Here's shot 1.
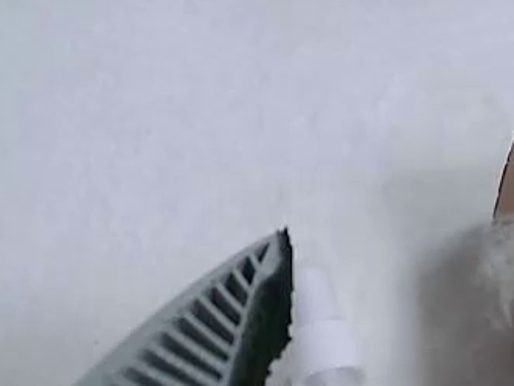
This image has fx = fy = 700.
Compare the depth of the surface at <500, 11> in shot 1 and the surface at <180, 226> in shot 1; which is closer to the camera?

surface at <180, 226> in shot 1

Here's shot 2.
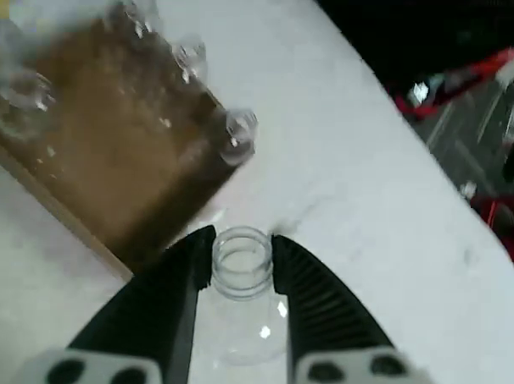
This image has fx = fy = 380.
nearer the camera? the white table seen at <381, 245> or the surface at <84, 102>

surface at <84, 102>

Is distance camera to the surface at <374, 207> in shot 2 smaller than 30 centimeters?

No.

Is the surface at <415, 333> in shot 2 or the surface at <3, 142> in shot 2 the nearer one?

surface at <3, 142> in shot 2

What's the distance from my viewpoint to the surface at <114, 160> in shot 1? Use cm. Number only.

27.0

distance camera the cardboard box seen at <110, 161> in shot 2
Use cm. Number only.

34.6

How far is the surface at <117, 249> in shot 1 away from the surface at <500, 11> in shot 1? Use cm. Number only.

18.9

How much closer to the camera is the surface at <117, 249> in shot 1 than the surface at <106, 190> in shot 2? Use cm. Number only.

8.7

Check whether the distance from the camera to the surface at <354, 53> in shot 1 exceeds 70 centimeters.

No.

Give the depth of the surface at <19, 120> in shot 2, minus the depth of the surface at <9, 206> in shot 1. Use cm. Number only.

5.5

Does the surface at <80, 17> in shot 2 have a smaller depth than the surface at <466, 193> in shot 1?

No.

